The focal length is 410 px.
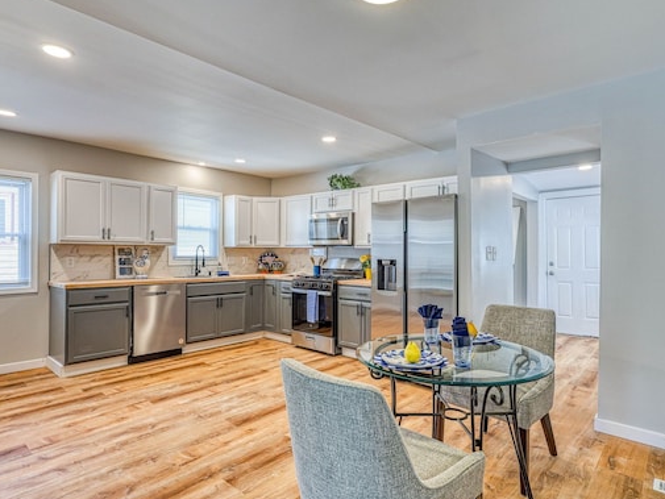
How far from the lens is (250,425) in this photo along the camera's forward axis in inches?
118

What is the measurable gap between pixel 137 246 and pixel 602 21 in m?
5.08

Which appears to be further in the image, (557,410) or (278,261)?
(278,261)

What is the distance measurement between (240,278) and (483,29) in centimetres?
432

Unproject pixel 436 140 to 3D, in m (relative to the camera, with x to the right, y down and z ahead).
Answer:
(1.13, -1.19, 4.48)

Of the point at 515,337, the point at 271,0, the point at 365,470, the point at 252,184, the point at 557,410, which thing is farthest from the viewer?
the point at 252,184

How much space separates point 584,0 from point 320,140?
2918mm

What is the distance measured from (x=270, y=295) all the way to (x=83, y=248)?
7.78 ft

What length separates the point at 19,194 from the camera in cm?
440

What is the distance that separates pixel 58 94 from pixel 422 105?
2.90 m

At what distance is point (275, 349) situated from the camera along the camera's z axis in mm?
5270

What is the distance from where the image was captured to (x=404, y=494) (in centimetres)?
123

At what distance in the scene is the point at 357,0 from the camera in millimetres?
2002

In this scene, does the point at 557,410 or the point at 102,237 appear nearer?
the point at 557,410

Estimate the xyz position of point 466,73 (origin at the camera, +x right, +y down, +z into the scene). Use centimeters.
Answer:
(91, -119, 277)

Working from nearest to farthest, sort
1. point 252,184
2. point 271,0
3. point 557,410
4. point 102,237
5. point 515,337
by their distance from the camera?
point 271,0
point 515,337
point 557,410
point 102,237
point 252,184

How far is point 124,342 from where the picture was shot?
450 cm

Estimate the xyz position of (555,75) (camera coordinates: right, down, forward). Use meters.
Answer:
(1.52, -1.18, 2.79)

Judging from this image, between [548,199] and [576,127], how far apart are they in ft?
11.8

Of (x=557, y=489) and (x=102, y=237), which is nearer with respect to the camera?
(x=557, y=489)

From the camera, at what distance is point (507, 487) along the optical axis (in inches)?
87.6

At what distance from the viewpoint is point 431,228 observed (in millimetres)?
3940

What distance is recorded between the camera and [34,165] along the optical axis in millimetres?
4431
